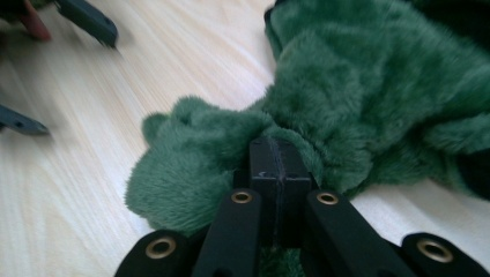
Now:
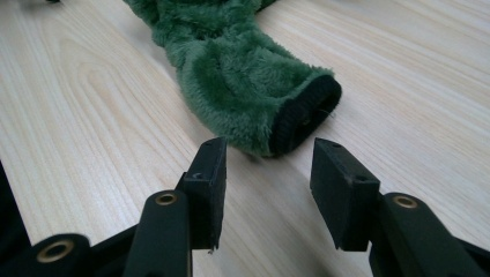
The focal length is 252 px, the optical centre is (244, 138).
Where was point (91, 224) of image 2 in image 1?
out of view
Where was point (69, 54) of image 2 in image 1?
[59, 247]
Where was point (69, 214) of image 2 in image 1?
out of view
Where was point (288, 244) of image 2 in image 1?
out of view
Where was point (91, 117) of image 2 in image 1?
out of view
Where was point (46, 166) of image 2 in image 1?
out of view
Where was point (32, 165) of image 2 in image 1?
out of view
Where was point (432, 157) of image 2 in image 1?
out of view
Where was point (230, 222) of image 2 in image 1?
out of view
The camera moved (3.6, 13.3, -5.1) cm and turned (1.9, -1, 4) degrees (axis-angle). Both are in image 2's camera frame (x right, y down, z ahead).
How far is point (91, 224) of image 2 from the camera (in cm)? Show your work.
Same point in image 1: out of view, so can't triangulate
Estimated depth: about 12.3 cm
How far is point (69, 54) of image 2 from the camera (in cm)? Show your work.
Same point in image 1: (59, 247)
Lens distortion: small
Corrected for the turn = (59, 247) rotated by (-1.9, 1, -4) degrees = (71, 268)
Shift in y = 268 - 54 = 214 px
Pixels from centre = 268 - 138 = 130 px
Depth = (focal length * move down - pixels from centre * move ahead) / shift = (252 * 13.3 - 130 * (-5.1)) / 214 = (3351.6 - (-663)) / 214 = 4014.6 / 214 = 18.8 cm
